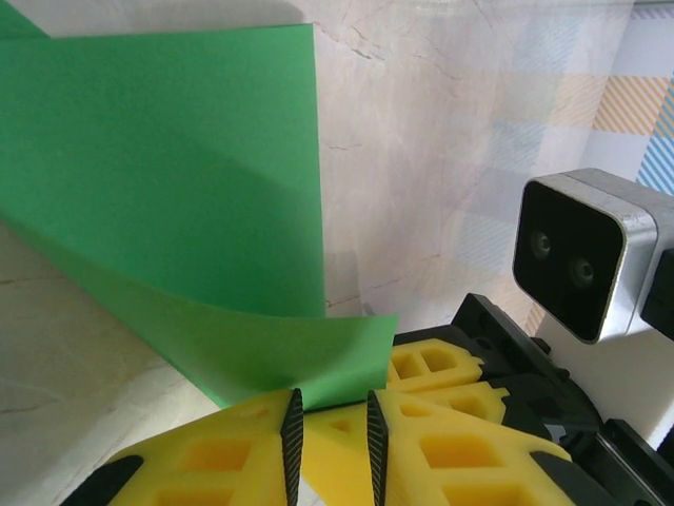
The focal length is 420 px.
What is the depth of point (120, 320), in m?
0.08
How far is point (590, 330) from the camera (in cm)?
12.1
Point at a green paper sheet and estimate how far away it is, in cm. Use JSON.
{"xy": [160, 153], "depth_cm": 7.7}
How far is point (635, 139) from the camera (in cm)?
60.9
